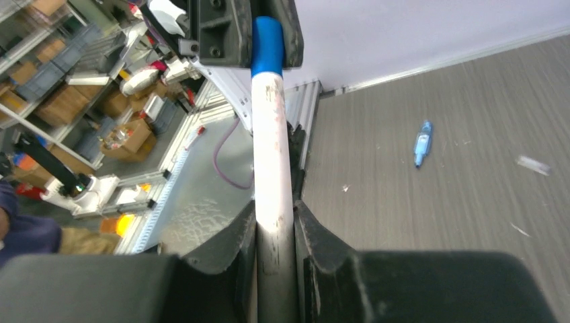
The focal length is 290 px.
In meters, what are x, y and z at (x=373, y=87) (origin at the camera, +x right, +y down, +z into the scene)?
(0.244, -0.205, 0.770)

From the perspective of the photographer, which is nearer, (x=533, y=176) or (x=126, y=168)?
(x=533, y=176)

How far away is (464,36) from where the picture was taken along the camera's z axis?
717mm

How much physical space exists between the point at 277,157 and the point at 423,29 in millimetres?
777

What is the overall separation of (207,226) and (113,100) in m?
3.725

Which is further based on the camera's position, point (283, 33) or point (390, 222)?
point (390, 222)

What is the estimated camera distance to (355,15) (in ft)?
2.375

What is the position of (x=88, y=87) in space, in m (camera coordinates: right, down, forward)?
(-2.334, -0.934, 3.481)

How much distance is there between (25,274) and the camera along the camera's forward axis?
0.032 metres

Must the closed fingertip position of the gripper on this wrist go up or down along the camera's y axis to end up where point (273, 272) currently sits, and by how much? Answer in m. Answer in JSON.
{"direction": "down", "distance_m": 0.020}

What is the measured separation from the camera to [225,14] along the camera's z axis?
161 millimetres

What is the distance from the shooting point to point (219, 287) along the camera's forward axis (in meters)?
0.049

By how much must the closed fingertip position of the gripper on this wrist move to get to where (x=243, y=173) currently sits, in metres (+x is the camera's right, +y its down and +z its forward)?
(-0.101, 0.006, 0.654)

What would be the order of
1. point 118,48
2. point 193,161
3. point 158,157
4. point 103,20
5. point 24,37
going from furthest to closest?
point 103,20 > point 24,37 > point 158,157 > point 193,161 > point 118,48

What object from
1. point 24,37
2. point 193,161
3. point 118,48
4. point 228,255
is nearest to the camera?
point 228,255

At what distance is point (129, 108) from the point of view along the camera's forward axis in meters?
3.828

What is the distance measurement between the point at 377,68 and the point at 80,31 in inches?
155.48

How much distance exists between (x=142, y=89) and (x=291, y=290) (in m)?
3.717

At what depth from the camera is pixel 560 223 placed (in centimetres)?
40.8

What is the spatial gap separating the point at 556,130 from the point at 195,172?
85.5 cm

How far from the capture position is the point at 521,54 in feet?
2.002

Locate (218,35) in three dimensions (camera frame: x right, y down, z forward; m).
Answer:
(-0.036, -0.075, 0.168)

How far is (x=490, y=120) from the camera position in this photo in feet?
1.816

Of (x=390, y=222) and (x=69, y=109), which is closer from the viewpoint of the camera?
(x=390, y=222)

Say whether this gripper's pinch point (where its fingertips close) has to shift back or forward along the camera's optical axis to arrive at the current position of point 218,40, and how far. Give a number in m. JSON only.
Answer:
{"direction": "forward", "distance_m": 0.019}

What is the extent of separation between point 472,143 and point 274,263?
571mm

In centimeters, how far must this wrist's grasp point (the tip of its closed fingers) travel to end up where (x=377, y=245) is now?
42.1
